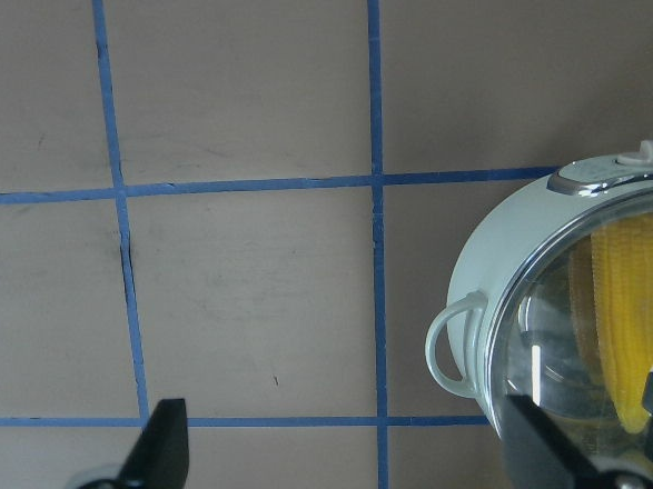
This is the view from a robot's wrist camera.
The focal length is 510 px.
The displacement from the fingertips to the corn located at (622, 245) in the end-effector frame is 220 mm right, 20 mm up and 213 mm forward.
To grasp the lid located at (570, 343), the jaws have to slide right.
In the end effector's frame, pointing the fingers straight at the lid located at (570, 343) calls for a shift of 216 mm right and 73 mm down.
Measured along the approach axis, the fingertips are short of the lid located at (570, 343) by 268 mm.
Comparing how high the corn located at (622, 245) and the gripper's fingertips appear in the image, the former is higher.
